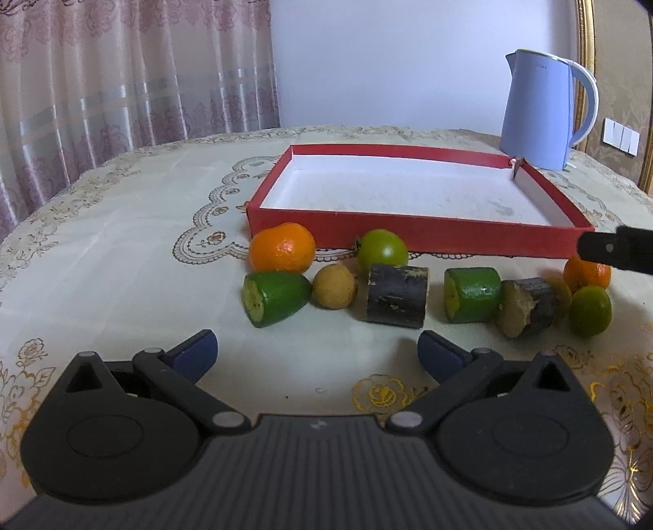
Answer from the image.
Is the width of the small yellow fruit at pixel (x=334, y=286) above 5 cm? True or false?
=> False.
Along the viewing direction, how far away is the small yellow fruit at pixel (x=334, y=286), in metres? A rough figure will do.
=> It's 0.17 m away.
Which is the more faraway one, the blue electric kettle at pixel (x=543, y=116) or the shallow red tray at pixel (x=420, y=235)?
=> The blue electric kettle is further.
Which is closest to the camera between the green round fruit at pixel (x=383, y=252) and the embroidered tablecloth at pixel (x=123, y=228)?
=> Closer: the green round fruit
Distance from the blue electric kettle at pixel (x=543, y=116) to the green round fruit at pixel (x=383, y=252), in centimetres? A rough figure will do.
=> approx 50 cm
